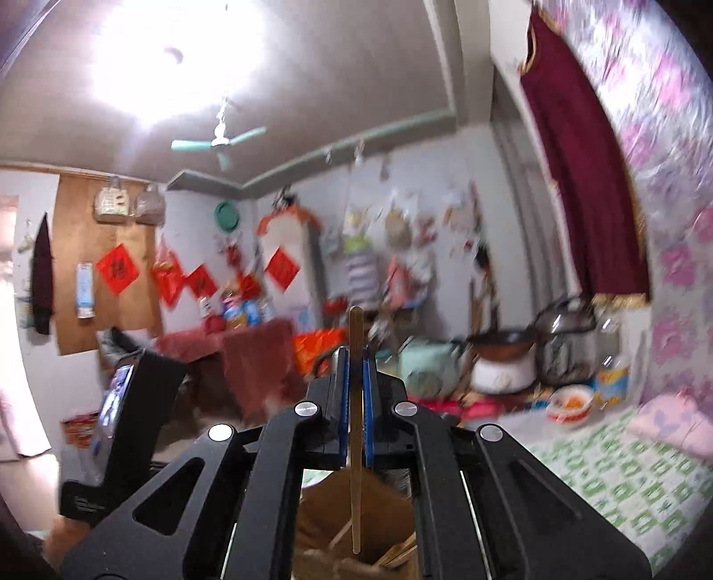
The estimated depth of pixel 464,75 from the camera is one hundred thirty-one centimetres.
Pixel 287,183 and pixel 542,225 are two hundred sixty-three centimetres apart.
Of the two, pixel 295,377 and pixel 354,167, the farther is pixel 354,167.
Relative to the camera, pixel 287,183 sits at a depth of two hundred ninety centimetres.
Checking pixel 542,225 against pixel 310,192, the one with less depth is pixel 542,225.
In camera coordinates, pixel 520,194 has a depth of one hundred eighty-nine centimetres.
